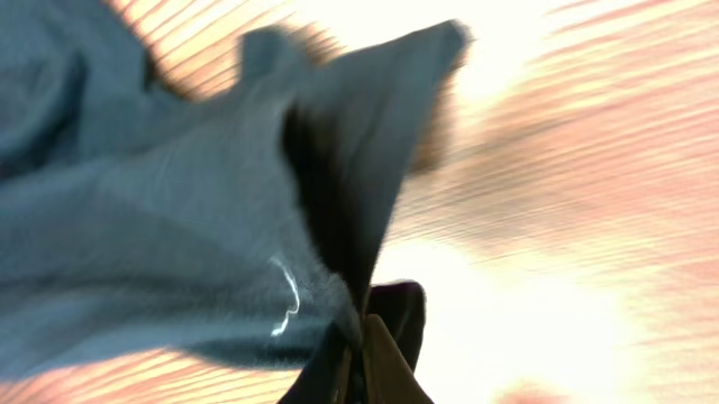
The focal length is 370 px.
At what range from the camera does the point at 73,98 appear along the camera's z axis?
24.4 cm

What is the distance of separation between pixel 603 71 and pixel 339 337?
0.593 feet

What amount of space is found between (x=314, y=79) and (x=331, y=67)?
0.01 meters

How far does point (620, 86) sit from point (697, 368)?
0.17m

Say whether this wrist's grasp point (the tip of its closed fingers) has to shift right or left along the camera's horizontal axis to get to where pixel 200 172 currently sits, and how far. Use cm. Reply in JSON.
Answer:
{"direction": "left", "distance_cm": 9.5}

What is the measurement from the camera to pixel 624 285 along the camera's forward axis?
204mm

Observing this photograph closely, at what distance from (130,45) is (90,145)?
76 millimetres

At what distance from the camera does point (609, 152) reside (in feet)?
0.60

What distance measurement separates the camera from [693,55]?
164 millimetres

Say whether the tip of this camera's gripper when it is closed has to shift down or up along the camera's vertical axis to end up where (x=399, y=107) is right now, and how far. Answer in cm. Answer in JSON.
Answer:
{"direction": "up", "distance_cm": 8.4}

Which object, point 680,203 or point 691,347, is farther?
point 691,347

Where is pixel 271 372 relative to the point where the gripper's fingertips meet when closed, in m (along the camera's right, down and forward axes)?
(-0.068, 0.103, 0.196)

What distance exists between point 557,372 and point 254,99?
0.25 metres

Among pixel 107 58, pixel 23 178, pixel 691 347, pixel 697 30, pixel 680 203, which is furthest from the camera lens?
pixel 23 178

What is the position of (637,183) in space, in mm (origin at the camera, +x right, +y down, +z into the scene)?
(144, -9, 185)

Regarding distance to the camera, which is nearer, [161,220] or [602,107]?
[602,107]

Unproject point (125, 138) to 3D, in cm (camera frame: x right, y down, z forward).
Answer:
(-15.4, -4.1, 24.1)

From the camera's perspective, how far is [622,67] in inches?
6.75

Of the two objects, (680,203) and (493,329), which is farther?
(493,329)

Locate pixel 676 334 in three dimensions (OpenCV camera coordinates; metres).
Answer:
(0.182, 0.076, 0.205)

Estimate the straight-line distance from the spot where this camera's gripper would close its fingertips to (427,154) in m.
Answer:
0.13

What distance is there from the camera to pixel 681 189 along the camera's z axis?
0.596 feet

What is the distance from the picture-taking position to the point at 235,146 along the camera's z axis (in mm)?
212

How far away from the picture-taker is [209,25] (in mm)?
215

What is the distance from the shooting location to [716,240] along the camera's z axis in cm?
18.5

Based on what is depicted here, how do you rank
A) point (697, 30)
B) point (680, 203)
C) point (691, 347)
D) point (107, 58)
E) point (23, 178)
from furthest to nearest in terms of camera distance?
point (23, 178)
point (107, 58)
point (691, 347)
point (680, 203)
point (697, 30)
